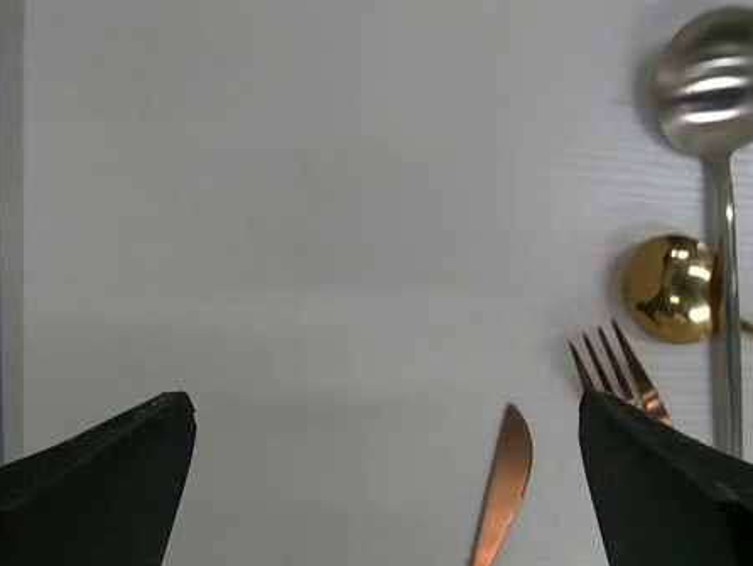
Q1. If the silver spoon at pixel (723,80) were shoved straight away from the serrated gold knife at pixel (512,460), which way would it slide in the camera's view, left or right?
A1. right

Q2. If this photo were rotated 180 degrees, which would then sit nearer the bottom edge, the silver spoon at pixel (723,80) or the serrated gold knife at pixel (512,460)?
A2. the silver spoon

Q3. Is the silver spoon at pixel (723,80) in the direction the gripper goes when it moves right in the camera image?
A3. yes

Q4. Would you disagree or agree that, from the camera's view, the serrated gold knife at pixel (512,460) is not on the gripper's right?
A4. disagree

